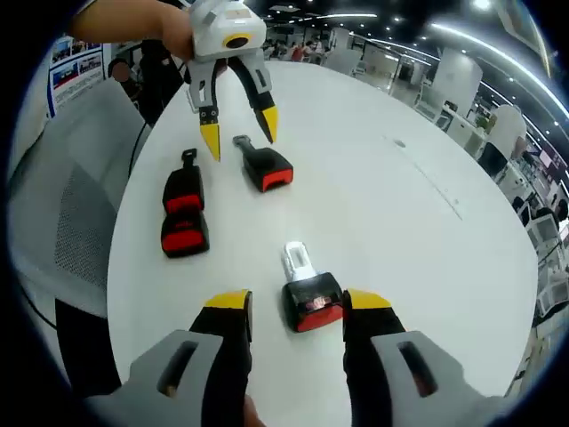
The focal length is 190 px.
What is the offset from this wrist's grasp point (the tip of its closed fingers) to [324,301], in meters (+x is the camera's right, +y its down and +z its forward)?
(0.026, 0.010, 0.014)

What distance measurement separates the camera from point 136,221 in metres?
0.193

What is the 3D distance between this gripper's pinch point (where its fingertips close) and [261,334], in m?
0.057

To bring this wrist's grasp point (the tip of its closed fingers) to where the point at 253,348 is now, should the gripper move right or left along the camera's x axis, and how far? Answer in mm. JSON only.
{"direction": "left", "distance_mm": 34}

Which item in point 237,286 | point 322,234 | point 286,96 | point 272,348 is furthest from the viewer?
point 286,96

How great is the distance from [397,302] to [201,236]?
0.229 m

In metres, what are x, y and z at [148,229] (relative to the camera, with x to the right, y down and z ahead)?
(-0.177, 0.020, 0.190)

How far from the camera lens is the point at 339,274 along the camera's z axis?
0.193 m

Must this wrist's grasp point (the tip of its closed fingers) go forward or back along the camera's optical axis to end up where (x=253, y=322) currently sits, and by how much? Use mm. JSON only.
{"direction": "forward", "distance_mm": 23}

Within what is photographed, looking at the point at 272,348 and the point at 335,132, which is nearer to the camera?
the point at 272,348

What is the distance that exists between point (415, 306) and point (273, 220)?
0.699ft

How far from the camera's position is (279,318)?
155mm

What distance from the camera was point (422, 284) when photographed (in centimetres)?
19.3

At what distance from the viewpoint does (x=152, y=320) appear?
0.412 feet

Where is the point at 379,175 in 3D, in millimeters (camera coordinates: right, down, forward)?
(177, -74, 332)

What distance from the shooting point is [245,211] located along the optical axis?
23.1 centimetres

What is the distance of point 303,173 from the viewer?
0.297 metres

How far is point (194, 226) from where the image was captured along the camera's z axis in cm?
16.9

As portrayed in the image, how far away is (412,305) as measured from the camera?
0.567 feet

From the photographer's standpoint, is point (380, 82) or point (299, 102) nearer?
point (299, 102)

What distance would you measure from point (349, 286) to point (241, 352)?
0.497 ft

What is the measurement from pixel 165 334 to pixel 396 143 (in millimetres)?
605

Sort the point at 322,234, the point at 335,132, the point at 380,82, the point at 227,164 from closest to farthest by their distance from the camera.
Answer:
the point at 322,234, the point at 227,164, the point at 335,132, the point at 380,82

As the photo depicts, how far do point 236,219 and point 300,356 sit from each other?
6.59 inches

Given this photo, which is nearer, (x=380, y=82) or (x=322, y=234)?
(x=322, y=234)

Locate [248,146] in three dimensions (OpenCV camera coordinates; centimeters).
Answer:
(-6.6, -11.2, 29.6)

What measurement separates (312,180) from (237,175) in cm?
11.5
